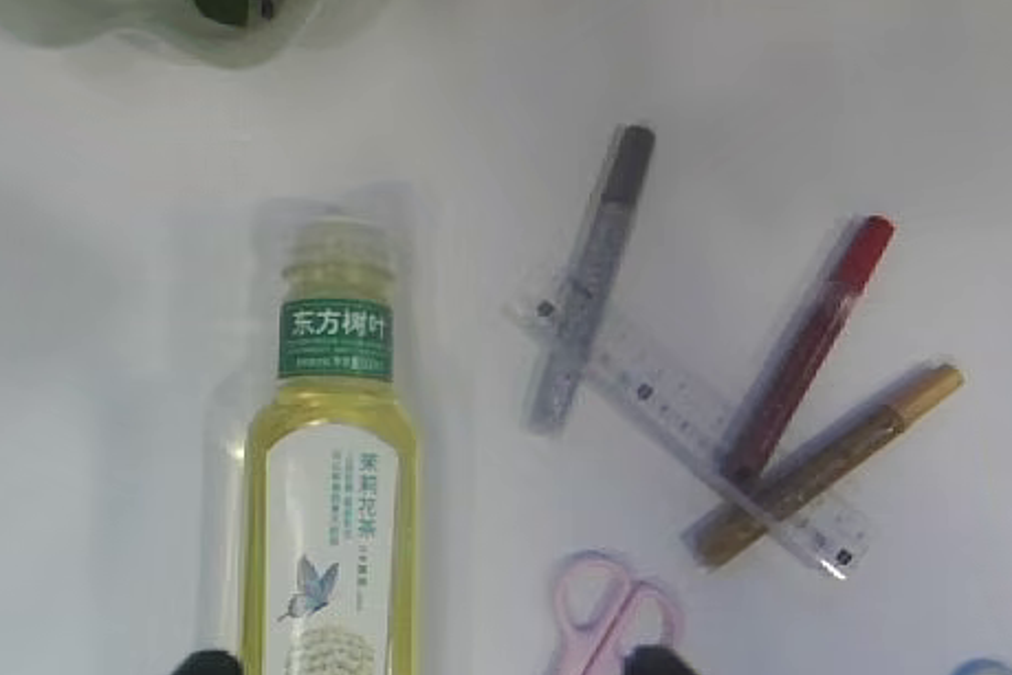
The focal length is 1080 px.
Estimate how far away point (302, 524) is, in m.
0.352
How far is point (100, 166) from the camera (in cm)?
42.0
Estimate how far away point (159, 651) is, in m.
0.405
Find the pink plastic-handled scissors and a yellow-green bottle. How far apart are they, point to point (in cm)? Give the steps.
Pink plastic-handled scissors: at (595, 640), depth ≈ 41.9 cm
Yellow-green bottle: at (331, 447), depth ≈ 35.5 cm
Offset in the image plane ≈ 12.3 cm
Depth offset = 41.9 − 35.5 = 6.4 cm
Distance = √(offset in the image plane² + depth offset²) = √(12.3² + 6.4²) = 13.9 cm
